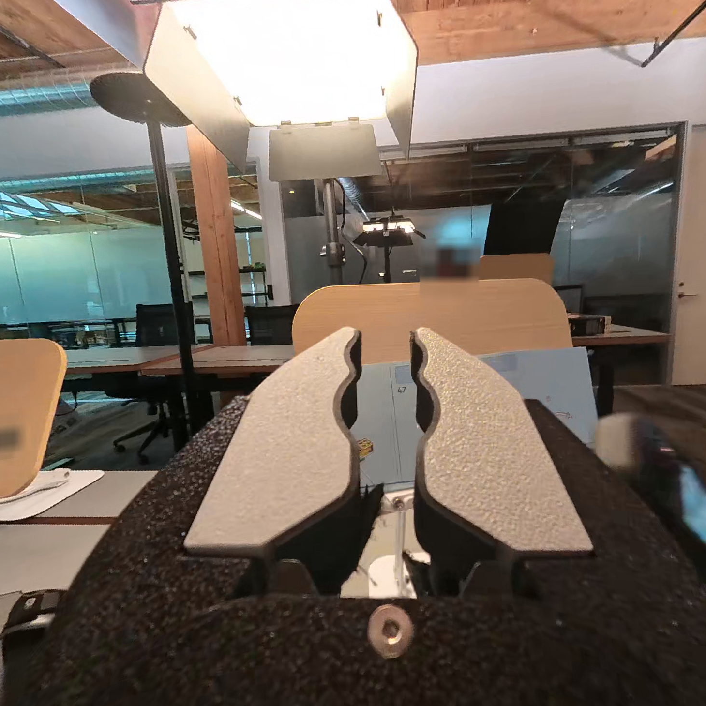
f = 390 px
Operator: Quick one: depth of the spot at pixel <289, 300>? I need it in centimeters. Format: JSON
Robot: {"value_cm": 407.0}
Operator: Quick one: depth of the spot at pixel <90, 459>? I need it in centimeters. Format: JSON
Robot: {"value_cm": 291.7}
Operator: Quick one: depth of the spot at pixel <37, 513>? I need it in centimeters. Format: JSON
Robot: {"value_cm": 65.2}
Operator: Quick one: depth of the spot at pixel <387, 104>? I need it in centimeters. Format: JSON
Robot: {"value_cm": 53.1}
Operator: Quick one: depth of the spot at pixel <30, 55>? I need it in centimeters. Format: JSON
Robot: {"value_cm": 407.5}
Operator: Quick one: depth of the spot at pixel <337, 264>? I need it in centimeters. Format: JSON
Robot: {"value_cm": 66.3}
